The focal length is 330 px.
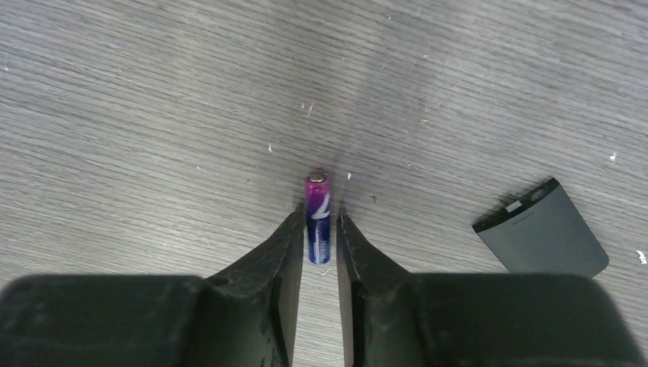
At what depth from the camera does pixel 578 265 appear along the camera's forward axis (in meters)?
0.147

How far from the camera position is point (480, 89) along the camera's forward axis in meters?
0.119

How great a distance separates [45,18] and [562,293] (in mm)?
161

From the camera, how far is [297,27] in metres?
0.112

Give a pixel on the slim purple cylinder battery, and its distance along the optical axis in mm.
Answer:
[319,217], 142 mm

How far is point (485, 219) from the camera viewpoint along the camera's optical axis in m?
0.146

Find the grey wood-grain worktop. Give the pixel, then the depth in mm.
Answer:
(153, 115), 129 mm

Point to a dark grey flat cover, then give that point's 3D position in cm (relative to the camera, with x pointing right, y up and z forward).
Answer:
(540, 236), at (9.2, -2.2, 14.0)

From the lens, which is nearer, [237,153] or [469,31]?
[469,31]

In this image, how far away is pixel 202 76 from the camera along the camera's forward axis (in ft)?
0.396

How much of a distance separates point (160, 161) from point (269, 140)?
0.049m

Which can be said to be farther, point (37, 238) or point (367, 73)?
point (37, 238)

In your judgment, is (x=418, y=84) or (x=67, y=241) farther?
(x=67, y=241)

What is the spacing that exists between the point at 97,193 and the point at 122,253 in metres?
0.036

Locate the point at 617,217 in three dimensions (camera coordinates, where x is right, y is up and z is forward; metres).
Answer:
(0.127, -0.014, 0.143)

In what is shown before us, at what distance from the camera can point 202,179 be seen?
0.468ft

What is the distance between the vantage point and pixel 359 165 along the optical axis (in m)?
0.136

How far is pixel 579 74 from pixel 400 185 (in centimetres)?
7.4

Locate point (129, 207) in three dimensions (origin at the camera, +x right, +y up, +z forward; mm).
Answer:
(-91, -10, 152)

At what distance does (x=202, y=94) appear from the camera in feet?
0.408
